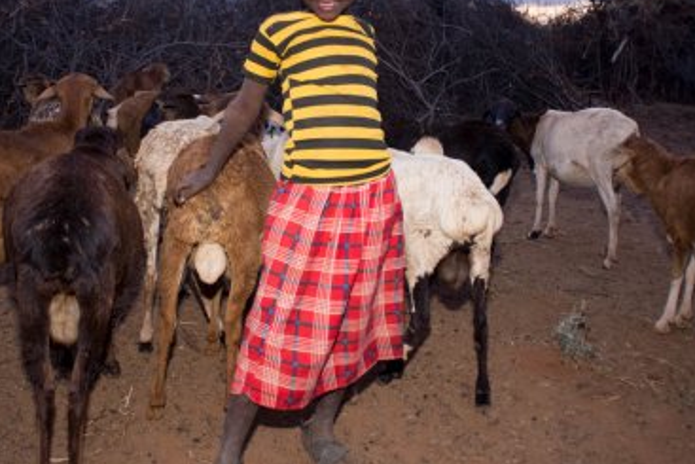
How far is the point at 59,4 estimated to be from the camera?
1077 centimetres

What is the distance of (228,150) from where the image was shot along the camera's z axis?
10.5 feet

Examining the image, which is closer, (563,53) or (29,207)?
(29,207)

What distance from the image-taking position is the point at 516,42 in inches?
526

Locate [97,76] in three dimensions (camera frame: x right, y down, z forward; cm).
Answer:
(-365, -226, 1050)

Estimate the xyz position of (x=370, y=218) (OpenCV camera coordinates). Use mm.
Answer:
(92, -62, 3232)

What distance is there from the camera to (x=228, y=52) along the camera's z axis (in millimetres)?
10710

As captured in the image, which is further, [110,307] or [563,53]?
[563,53]

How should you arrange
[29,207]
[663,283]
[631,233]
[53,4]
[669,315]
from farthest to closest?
1. [53,4]
2. [631,233]
3. [663,283]
4. [669,315]
5. [29,207]

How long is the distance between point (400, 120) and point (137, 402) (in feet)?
24.3

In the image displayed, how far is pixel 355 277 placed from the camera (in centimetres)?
328

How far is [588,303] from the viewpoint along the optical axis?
6.24 metres

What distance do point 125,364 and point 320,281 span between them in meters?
2.23

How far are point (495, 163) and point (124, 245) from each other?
145 inches

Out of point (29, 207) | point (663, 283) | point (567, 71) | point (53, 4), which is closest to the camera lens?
point (29, 207)

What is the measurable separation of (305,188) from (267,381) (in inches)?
32.4

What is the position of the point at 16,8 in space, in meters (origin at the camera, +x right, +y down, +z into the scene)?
(-4.90, -3.29, 10.43)

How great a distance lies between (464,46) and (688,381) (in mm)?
8650

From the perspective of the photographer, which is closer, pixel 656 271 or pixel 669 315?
pixel 669 315

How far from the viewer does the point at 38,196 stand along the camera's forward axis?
328cm

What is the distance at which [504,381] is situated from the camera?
487 cm

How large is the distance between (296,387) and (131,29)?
879cm

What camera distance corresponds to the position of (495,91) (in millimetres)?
13233
